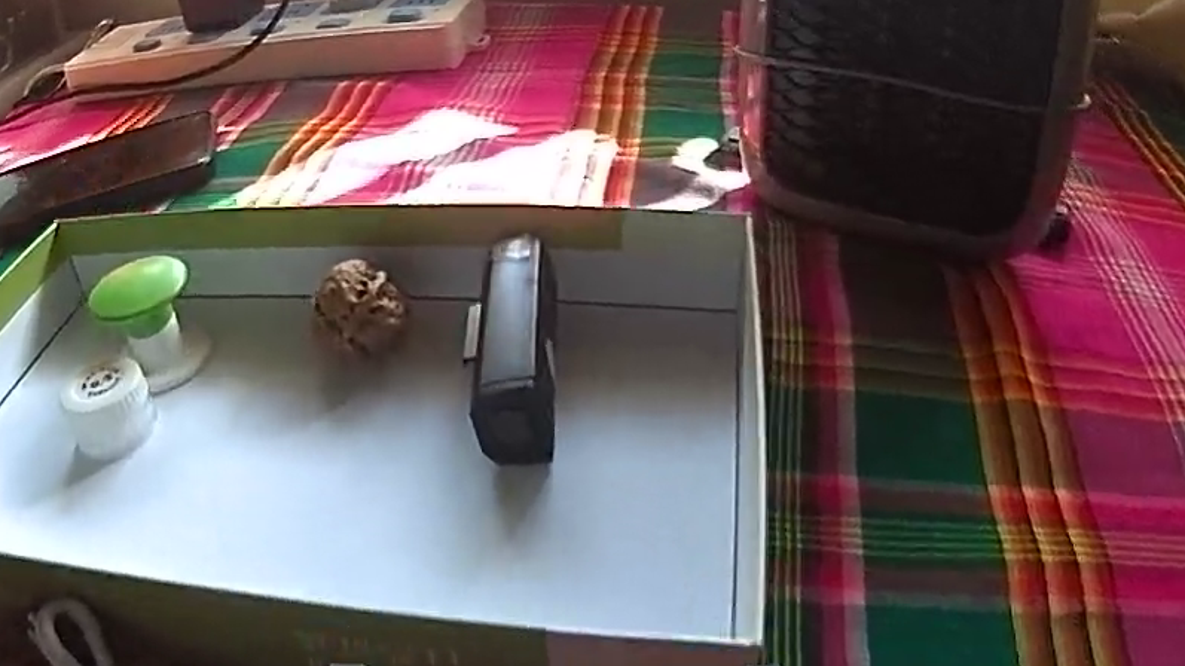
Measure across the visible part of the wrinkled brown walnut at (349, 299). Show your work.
Real size ≈ 2.8 cm
Edge pixels: (325, 275), (394, 344)
Size in the image = √((394 - 325)² + (344 - 275)²) = 98 px
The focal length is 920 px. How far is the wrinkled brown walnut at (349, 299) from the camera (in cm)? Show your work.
Depth = focal length × real size / size in the image = 920 × 2.8 / 98 = 26.3 cm
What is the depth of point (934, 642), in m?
0.190
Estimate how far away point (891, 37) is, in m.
0.248
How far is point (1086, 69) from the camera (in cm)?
23.1
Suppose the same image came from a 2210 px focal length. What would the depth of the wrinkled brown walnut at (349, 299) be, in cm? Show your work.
Depth = focal length × real size / size in the image = 2210 × 2.8 / 98 = 63.1 cm
